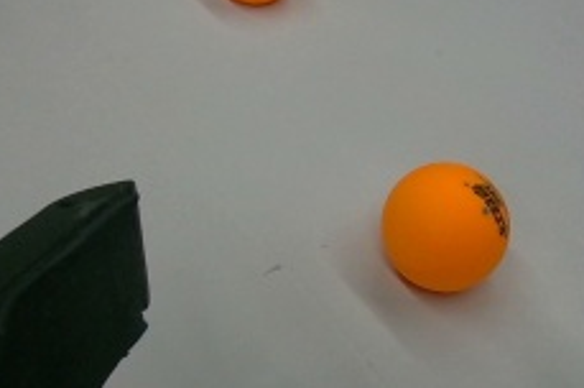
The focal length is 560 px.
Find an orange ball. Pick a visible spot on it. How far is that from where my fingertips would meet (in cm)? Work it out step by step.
Where the fingertips would meet: at (409, 200), depth ≈ 11.2 cm
Orange ball: at (445, 213), depth ≈ 15.8 cm
Forward = object depth - fingertip depth = 15.8 - 11.2 = 4.6 cm
Right of the fingertips ≈ 1.4 cm
Down from the fingertips ≈ 0.6 cm
Straight-line distance = sqrt(forward^2 + right^2 + down^2) = sqrt(4.6^2 + 1.4^2 + 0.6^2) = 4.8 cm
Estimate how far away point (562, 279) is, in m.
0.193
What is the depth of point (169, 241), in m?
0.178
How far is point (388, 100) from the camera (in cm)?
24.6
